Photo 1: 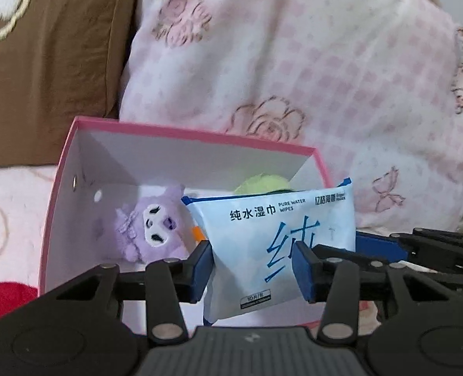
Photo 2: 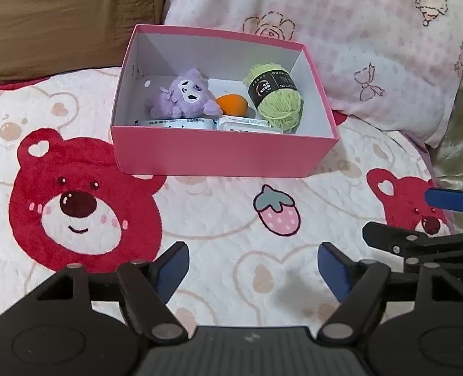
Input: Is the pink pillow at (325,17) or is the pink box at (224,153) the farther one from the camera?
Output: pink pillow
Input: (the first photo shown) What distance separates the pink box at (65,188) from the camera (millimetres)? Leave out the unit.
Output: 243
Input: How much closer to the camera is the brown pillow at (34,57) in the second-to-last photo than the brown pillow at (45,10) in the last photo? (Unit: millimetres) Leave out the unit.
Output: 110
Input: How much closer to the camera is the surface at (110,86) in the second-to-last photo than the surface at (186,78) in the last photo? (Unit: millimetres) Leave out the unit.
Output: 121
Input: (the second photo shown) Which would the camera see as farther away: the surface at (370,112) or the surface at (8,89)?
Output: surface at (370,112)
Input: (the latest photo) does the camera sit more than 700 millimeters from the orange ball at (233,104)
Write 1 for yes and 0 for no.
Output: 0
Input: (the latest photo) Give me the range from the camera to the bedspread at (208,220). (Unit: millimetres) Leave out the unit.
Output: 378
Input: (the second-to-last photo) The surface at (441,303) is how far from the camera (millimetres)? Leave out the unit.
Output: 58
